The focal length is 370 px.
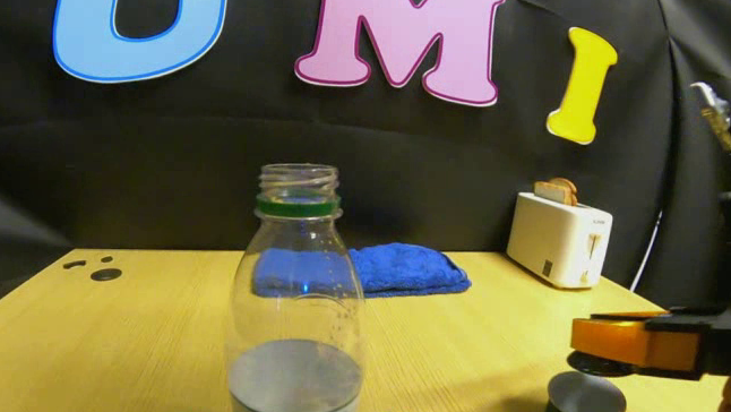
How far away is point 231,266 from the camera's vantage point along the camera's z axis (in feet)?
1.772

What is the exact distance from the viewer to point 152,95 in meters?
0.457

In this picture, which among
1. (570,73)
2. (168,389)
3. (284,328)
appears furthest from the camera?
(570,73)

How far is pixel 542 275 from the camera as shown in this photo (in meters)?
0.637

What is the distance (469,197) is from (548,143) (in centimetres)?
22.4

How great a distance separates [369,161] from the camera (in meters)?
0.600

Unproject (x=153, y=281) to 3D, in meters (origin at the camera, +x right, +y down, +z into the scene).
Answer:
(-0.306, 0.117, 0.457)

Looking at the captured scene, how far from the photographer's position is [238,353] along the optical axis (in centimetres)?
12.4

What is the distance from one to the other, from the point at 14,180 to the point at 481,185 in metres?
0.859

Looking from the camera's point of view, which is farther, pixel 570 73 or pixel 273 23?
pixel 570 73

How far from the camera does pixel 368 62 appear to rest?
0.528 meters

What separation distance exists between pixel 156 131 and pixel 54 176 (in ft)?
0.685

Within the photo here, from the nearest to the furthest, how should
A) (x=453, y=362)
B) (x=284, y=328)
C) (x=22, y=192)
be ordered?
(x=284, y=328) → (x=453, y=362) → (x=22, y=192)

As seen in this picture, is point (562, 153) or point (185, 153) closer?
point (185, 153)

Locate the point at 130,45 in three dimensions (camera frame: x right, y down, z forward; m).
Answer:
(-0.322, -0.287, 0.406)

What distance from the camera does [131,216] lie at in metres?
0.528

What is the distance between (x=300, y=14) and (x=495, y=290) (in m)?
0.570

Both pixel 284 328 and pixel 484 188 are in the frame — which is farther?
pixel 484 188

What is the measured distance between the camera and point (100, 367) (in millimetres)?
245

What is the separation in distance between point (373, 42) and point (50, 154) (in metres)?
0.554

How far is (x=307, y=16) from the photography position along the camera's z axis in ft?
1.567

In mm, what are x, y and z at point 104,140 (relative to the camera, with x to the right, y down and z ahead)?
(-395, -134, 458)

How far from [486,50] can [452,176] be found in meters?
0.273
